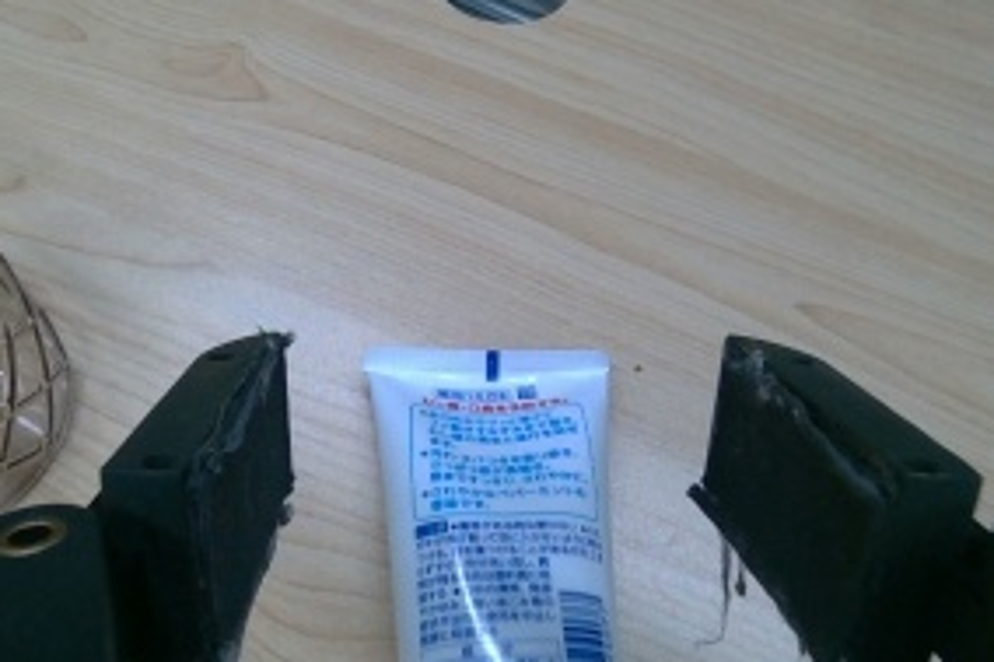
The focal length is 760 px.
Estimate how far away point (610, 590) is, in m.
0.156
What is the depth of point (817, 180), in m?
0.233
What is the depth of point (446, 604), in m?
0.146
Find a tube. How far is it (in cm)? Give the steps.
Location: (505, 537)
Endpoints: (395, 570), (611, 560)
Span in the image = sqrt((611 - 395)^2 + (570 - 560)^2) = 216 px
Real span: about 4.5 cm
Distance = focal length * real span / span in the image = 760 * 4.5 / 216 = 15.8 cm
